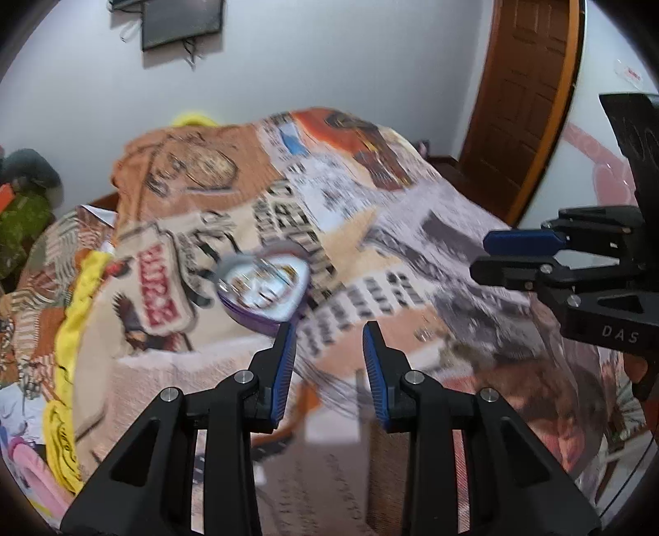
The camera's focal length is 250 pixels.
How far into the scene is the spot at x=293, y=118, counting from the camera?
The depth is 69.0 cm.
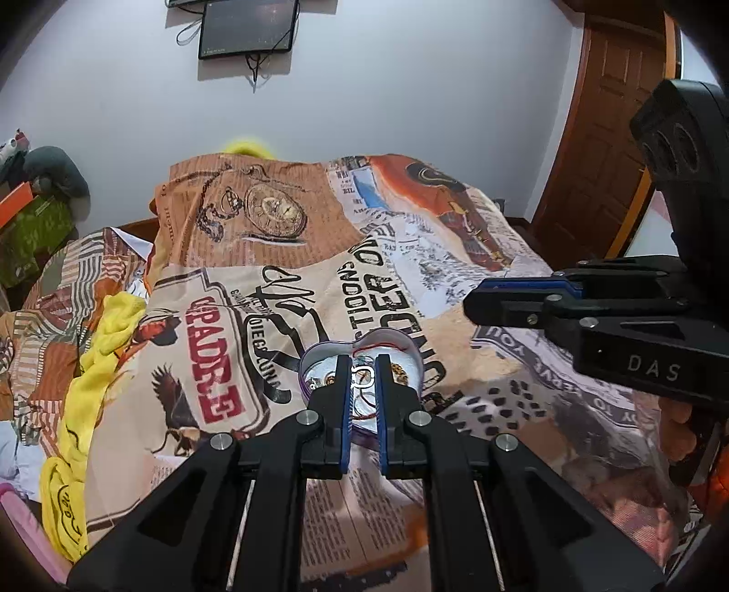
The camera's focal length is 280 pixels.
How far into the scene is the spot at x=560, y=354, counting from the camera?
The depth is 24.9 cm.
